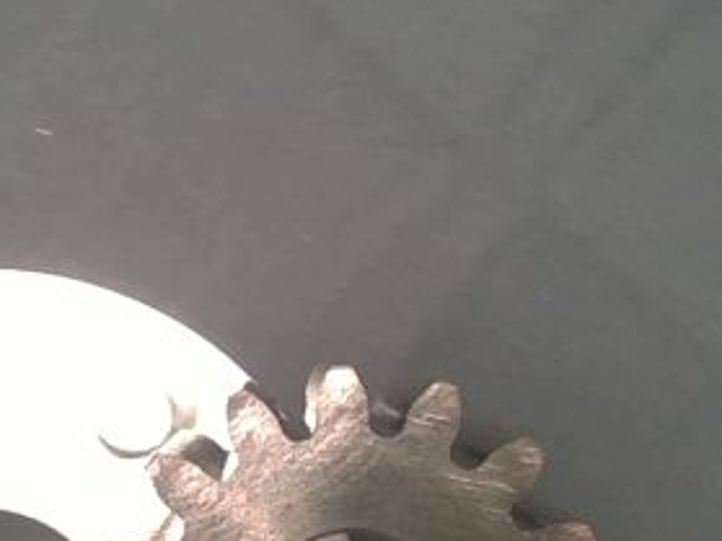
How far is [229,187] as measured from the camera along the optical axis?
0.19 meters

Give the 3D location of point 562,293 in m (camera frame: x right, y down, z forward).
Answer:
(0.037, 0.005, 0.191)

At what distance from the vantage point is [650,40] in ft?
0.65

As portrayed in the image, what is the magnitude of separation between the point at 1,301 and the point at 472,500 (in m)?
0.12

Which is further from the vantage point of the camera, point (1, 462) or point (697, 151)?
point (697, 151)

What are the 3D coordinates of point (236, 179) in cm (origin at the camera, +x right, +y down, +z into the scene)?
(-2.4, -1.7, 19.1)

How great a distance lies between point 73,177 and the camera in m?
0.19

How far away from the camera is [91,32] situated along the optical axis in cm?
19.2

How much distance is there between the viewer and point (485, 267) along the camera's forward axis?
191 millimetres

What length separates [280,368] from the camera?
0.611ft

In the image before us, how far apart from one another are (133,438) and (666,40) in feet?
0.41

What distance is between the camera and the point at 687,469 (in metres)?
0.19

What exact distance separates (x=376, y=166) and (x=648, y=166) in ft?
0.17

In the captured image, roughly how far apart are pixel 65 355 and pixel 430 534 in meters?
0.12

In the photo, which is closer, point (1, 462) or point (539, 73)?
point (1, 462)

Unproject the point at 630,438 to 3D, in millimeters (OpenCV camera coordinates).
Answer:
(50, 32, 190)

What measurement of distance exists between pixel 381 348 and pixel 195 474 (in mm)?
113

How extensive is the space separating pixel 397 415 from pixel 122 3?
5.36 inches

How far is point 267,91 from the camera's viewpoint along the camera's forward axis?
193 mm

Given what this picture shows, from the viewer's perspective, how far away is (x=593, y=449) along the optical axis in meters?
0.19
